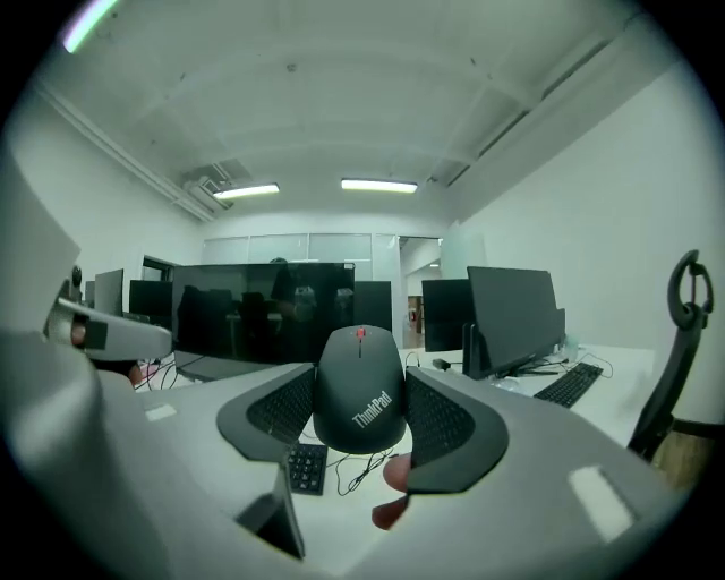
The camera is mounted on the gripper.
Which one is more in the foreground, the spot at 380,177 or the spot at 258,154?
[A] the spot at 380,177
[B] the spot at 258,154
Answer:
B
Checking: how far is the spot at 258,154 from the spot at 300,351?
[A] 10.92 metres
[B] 3.48 metres
[C] 7.46 metres
[D] 5.09 metres
Answer:
B
Answer this for the image: the spot at 415,143 closer to the camera than the spot at 307,406?
[A] No
[B] Yes
Answer:
A
How much farther into the scene does the spot at 397,290 lie than the spot at 300,351?
[A] 7.30 metres
[B] 4.36 metres
[C] 1.56 metres
[D] 2.61 metres
Answer:
D
Can you measure the spot at 307,406 to the spot at 415,143?
[A] 4.64 metres
[B] 3.16 metres
Answer:
B
The spot at 257,211 is less than 6 metres from camera, true?
[A] No
[B] Yes
Answer:
B
What is the true 3D distance from the spot at 397,290 to the spot at 380,177?
[A] 1.08 metres
[B] 10.01 metres
[C] 4.77 metres
[D] 2.27 metres
Answer:
D
